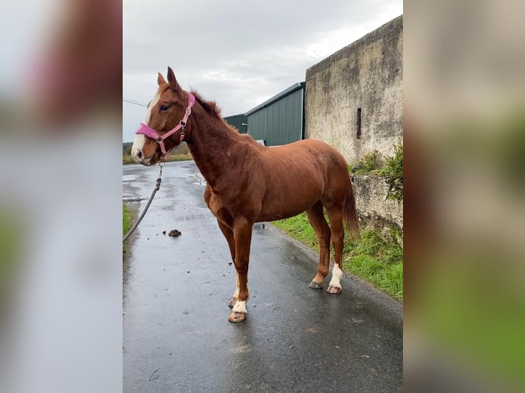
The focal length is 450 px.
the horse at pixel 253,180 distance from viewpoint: 3.63 metres
